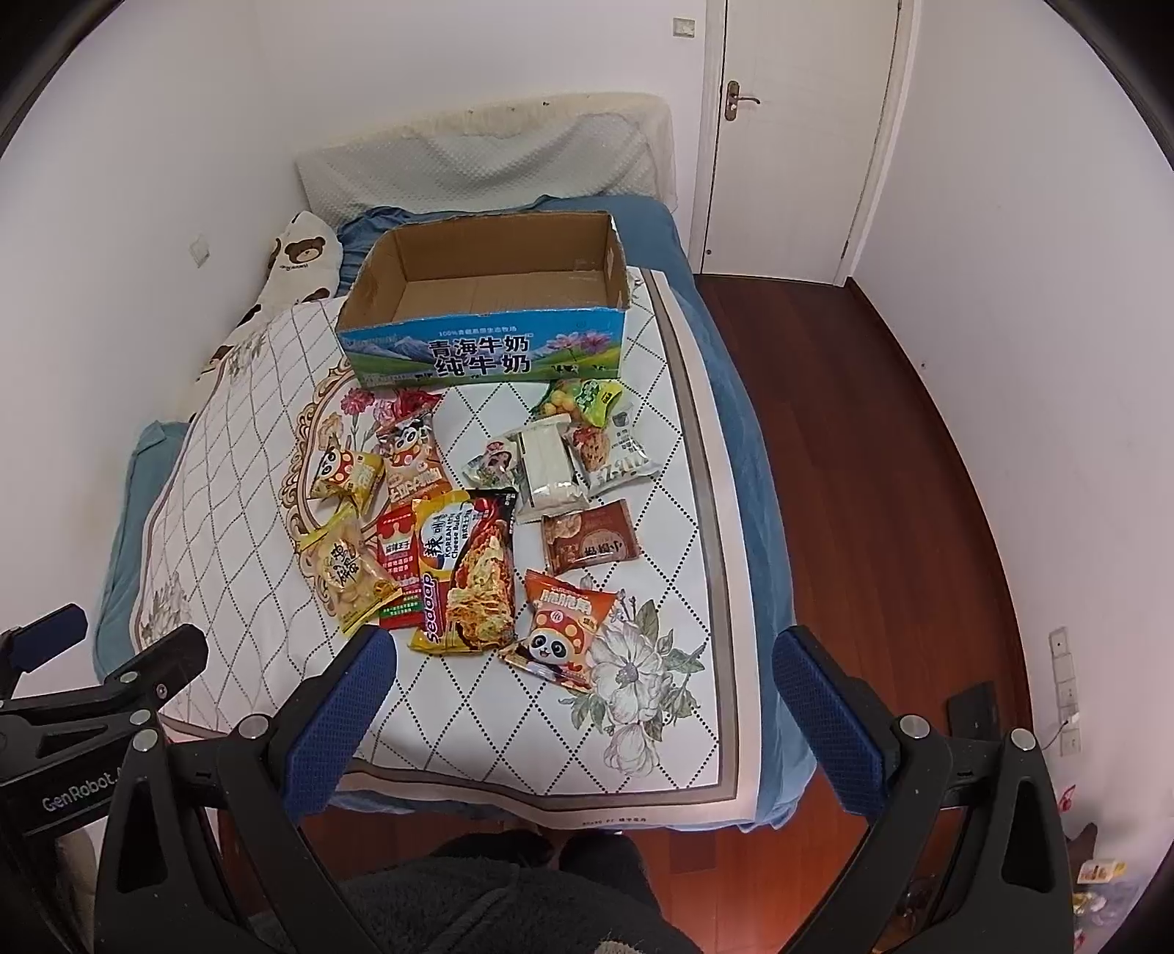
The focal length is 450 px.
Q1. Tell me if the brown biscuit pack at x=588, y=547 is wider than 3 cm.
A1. Yes

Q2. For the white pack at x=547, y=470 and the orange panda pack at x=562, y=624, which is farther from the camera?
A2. The white pack, it's more distant.

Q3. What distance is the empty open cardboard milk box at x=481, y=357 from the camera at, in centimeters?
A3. Its depth is about 50.5 cm.

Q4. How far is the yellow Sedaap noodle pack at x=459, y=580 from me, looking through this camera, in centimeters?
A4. Looks like 42.5 cm.

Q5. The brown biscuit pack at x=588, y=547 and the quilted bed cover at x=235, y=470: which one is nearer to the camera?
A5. The brown biscuit pack, it seems.

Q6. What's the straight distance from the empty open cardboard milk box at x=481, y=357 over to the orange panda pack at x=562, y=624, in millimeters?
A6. It's about 317 mm.

